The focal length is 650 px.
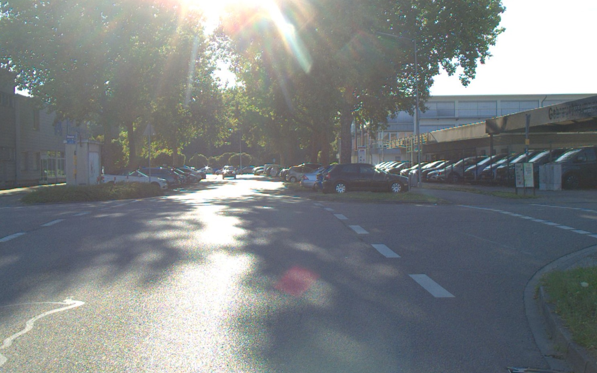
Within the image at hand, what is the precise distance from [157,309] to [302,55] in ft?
94.0

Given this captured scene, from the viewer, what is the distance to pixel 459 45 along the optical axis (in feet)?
119

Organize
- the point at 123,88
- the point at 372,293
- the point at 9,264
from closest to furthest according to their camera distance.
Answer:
1. the point at 372,293
2. the point at 9,264
3. the point at 123,88

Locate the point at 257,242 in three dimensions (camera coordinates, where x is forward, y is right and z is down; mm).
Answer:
(12334, -777, 1008)

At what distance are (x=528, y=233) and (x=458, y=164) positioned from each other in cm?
2992

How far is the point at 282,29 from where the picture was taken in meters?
34.0

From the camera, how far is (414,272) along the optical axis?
9459 millimetres

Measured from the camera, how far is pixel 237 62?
50.1 meters

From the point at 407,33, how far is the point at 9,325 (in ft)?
117

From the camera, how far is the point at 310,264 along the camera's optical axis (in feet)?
33.0

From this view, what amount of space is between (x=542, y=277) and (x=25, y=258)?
8.25 metres

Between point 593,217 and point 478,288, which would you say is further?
point 593,217

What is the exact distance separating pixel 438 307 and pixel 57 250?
7.42m

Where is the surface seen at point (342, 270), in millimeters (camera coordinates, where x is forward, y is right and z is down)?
(9636, 648, 1180)

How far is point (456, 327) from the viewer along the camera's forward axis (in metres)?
6.50

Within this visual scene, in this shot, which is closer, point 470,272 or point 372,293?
point 372,293

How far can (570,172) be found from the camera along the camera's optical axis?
1189 inches

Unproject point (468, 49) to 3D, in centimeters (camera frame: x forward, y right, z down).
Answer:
(3875, 1008, -778)

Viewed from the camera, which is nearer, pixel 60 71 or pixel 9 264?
pixel 9 264

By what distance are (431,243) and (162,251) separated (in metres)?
4.98

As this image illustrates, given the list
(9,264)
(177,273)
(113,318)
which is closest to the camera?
(113,318)

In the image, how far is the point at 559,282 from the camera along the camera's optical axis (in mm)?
8435

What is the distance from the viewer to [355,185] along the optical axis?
29411mm
